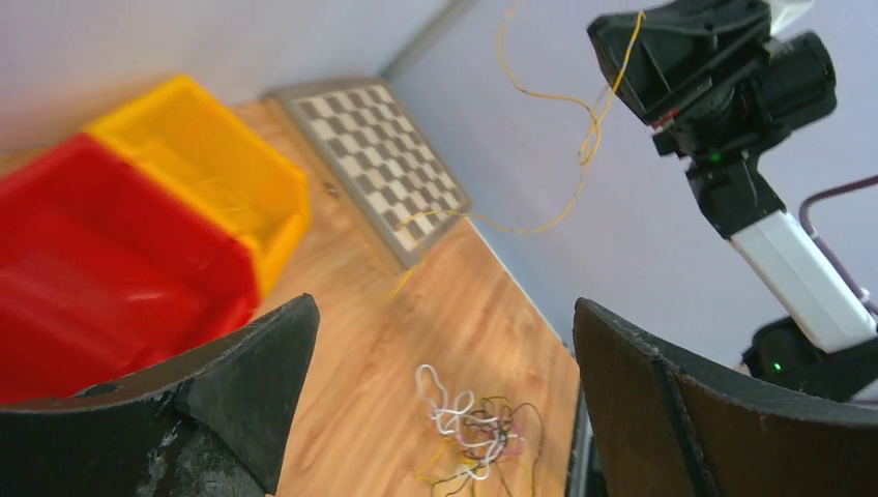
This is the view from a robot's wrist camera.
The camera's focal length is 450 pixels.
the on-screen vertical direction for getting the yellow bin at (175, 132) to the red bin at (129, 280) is down
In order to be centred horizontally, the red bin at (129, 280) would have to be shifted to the right.
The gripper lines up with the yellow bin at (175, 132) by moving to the left.
